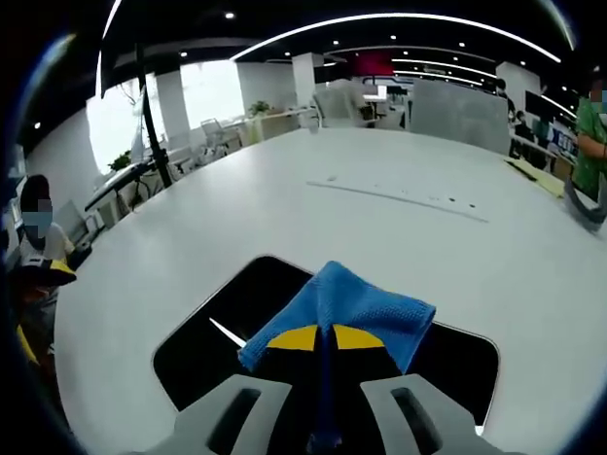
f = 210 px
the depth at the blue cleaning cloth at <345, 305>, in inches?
4.7 in

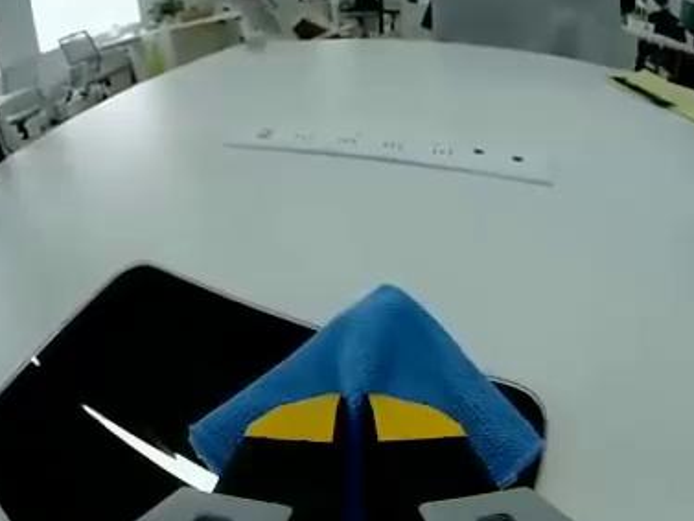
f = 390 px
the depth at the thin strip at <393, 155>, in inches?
11.9 in

